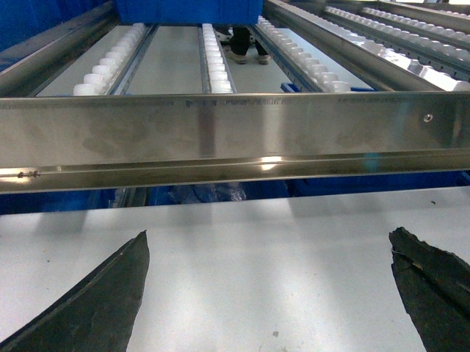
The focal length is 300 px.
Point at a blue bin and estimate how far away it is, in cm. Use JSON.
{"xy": [147, 11], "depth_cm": 65.6}
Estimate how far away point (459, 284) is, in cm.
7.3
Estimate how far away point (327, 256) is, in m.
0.35
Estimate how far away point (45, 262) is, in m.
0.32
